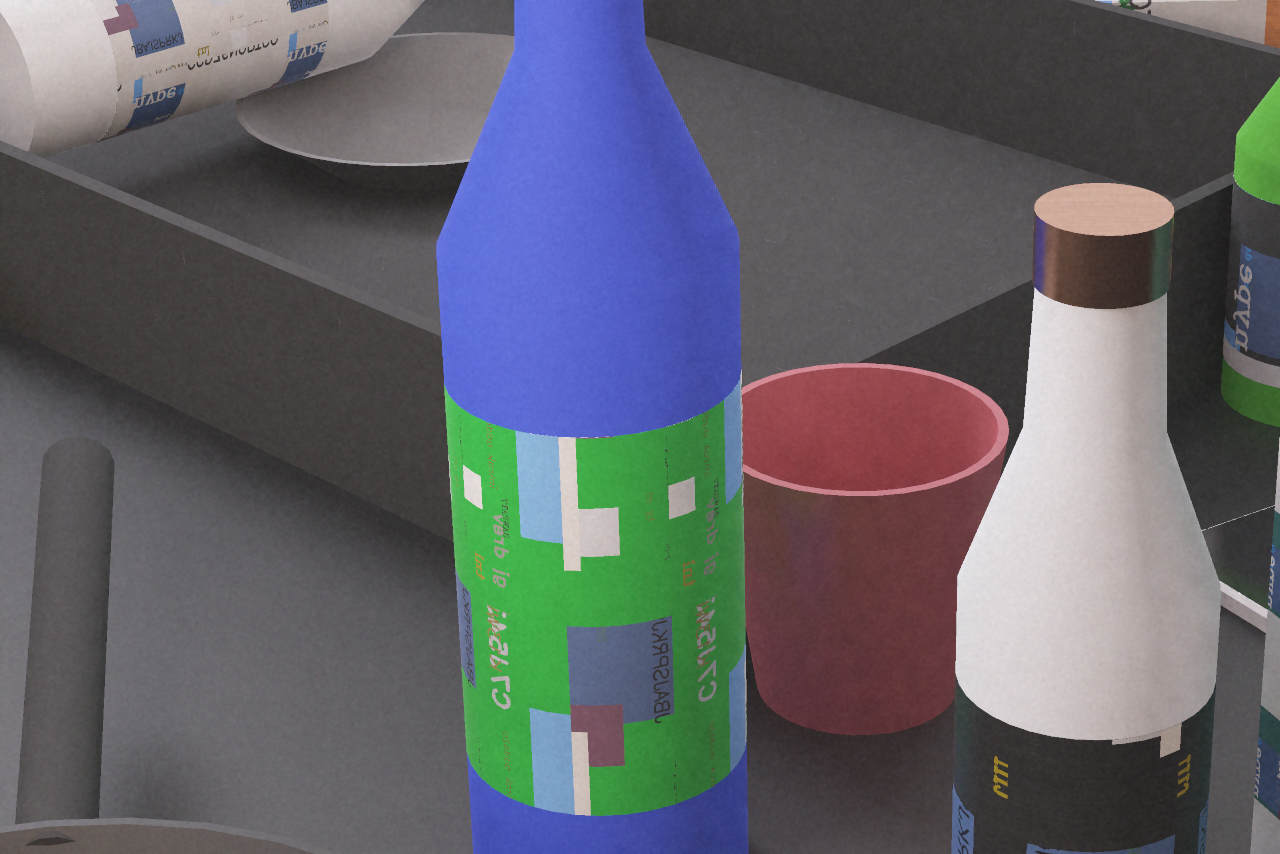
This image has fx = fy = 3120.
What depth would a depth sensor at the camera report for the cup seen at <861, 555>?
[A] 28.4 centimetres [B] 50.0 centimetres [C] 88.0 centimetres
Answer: [C]
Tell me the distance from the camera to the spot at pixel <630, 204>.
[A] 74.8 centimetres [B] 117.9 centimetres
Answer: [A]
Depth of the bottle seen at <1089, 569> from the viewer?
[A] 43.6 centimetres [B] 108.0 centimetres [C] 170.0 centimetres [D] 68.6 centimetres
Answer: [D]
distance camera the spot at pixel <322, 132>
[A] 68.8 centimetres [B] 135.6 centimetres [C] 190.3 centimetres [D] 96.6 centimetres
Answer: [B]
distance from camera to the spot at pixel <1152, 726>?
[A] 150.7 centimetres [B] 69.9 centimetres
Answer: [B]
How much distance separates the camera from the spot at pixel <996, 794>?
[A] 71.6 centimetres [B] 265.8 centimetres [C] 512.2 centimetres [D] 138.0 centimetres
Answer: [A]
